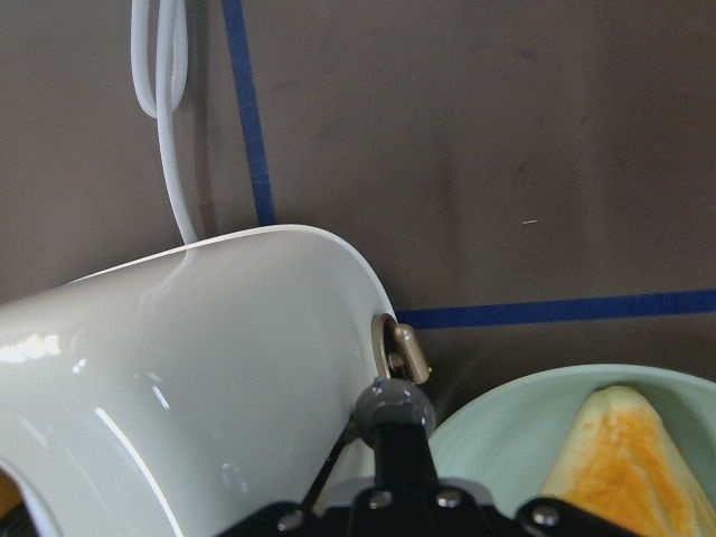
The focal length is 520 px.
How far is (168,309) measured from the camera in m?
0.13

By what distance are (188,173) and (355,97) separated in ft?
0.31

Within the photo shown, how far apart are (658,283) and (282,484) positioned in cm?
18.4

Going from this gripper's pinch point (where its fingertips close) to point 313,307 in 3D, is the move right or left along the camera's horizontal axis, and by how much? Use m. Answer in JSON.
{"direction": "left", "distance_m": 0.028}

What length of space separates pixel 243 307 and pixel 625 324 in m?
0.17

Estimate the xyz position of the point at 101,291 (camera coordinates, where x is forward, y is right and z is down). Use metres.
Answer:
(0.179, -0.091, 0.009)

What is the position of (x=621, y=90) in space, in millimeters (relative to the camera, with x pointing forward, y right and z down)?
(214, 107, -73)

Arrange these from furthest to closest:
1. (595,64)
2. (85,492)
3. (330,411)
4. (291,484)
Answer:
(595,64) → (330,411) → (291,484) → (85,492)

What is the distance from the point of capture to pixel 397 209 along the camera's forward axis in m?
0.25

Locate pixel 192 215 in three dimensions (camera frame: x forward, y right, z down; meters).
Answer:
(0.270, -0.090, -0.026)

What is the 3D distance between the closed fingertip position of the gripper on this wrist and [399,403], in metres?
0.02

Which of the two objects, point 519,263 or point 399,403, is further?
point 519,263

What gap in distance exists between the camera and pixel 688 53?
206 millimetres

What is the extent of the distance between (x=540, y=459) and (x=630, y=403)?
0.06 metres

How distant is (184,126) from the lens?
26.2 centimetres

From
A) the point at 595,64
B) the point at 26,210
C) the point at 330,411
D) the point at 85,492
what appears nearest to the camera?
the point at 85,492

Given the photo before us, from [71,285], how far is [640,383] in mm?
277

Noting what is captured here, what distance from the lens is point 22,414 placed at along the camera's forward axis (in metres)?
0.11

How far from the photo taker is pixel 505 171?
0.759ft

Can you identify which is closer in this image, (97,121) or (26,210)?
(97,121)

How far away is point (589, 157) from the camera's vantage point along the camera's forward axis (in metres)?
0.22

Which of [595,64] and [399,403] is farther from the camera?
[595,64]

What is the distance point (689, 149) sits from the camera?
8.37 inches

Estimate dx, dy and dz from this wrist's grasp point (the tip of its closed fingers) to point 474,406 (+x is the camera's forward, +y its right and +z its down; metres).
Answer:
(0.071, 0.038, 0.003)

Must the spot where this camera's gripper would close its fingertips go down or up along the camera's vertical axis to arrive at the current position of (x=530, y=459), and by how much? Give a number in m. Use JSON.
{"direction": "down", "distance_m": 0.035}

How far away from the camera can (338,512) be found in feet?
0.38

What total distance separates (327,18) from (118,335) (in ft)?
0.58
